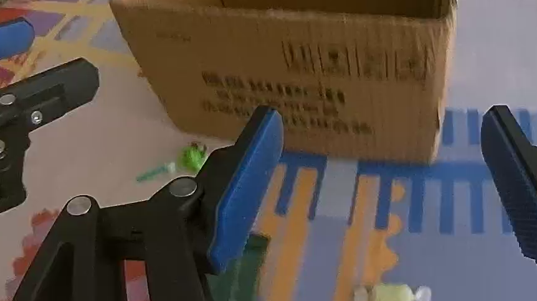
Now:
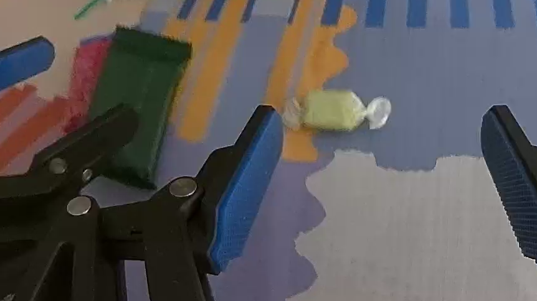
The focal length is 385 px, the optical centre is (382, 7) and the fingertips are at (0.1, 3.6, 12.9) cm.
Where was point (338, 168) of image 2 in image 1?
out of view
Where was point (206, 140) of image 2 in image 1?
out of view
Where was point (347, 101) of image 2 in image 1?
[402, 291]
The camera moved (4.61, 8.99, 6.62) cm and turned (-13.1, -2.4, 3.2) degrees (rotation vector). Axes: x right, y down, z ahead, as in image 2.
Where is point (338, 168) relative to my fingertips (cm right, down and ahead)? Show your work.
In image 1: out of view, so can't triangulate
Depth ≈ 15.5 cm
Right of the camera ≈ -1.9 cm
Down from the camera ≈ 6.9 cm
Offset = (right, down, depth) - fingertips = (-1.9, 6.9, 15.5) - (0.1, 3.6, 12.9) = (-2.0, 3.3, 2.6) cm
Between the fingers? no
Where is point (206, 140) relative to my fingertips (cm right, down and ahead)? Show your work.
In image 1: out of view, so can't triangulate
Depth ≈ 16.7 cm
Right of the camera ≈ -8.6 cm
Down from the camera ≈ 6.5 cm
Offset = (right, down, depth) - fingertips = (-8.6, 6.5, 16.7) - (0.1, 3.6, 12.9) = (-8.7, 2.9, 3.8) cm
Between the fingers? no
